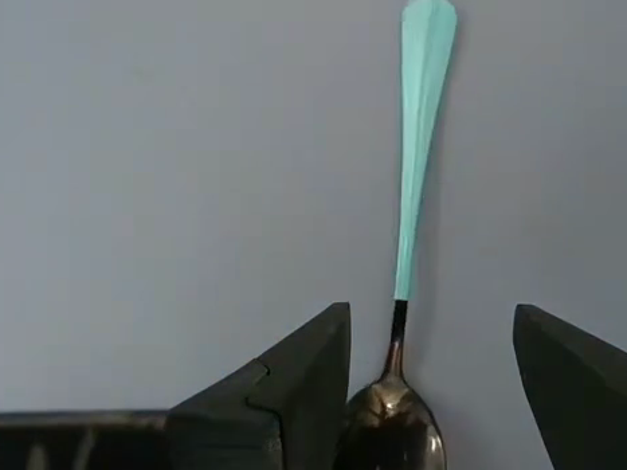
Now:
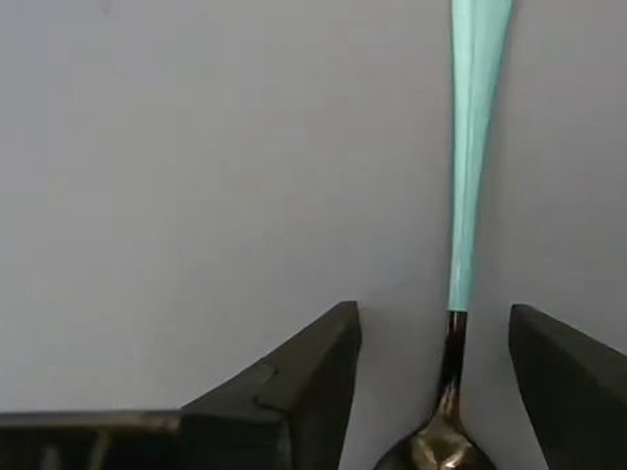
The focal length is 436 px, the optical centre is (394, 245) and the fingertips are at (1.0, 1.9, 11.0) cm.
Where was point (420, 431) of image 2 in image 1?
[376, 382]
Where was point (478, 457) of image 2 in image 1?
[416, 400]
